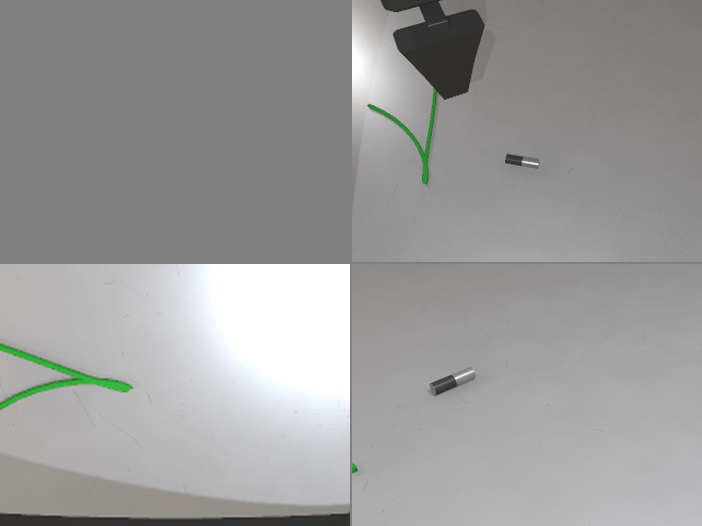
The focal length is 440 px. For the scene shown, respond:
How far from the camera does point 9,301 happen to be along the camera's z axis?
0.356 meters

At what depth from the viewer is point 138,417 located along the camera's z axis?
1.344ft

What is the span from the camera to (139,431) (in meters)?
0.416

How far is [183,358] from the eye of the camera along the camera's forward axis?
0.390 metres
